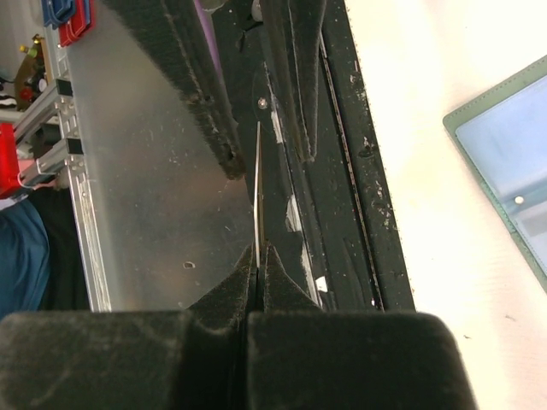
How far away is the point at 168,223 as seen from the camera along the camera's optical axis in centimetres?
49.0

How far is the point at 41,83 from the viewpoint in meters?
1.721

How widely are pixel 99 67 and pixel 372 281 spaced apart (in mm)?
566

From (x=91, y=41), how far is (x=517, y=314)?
28.06 inches

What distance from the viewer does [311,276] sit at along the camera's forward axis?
353mm

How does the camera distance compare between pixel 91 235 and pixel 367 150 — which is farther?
pixel 91 235

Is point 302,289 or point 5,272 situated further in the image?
point 5,272

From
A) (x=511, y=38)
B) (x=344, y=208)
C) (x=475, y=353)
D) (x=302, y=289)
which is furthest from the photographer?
(x=302, y=289)

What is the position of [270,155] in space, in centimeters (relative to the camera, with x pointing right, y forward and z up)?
(-0.6, 37.1, 5.7)

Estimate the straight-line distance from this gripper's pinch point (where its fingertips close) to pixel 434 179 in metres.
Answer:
0.191

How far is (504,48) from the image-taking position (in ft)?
0.788

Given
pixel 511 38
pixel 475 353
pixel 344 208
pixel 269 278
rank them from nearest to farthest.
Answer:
pixel 269 278
pixel 511 38
pixel 475 353
pixel 344 208

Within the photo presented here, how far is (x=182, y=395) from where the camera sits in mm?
37

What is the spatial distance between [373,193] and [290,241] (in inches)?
4.10

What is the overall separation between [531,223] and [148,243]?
0.482m

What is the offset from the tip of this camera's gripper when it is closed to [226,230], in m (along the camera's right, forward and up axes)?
(-0.056, 0.272, -0.010)

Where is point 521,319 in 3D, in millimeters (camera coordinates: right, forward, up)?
(183, 246, -83)

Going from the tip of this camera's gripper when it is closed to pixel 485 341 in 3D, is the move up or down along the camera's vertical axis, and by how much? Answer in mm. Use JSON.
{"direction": "down", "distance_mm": 87}

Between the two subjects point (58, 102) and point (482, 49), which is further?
point (58, 102)

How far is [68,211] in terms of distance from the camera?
0.873 metres

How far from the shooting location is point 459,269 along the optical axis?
269mm

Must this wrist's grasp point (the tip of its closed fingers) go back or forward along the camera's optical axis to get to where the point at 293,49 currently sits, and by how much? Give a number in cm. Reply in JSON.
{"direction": "back", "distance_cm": 6.3}

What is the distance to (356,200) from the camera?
320mm

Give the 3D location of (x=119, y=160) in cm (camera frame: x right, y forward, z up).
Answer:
(-26.3, 56.0, 7.8)

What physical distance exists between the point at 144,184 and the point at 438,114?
0.419 m

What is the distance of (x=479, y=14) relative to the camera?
0.248m

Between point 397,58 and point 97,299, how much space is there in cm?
62.7
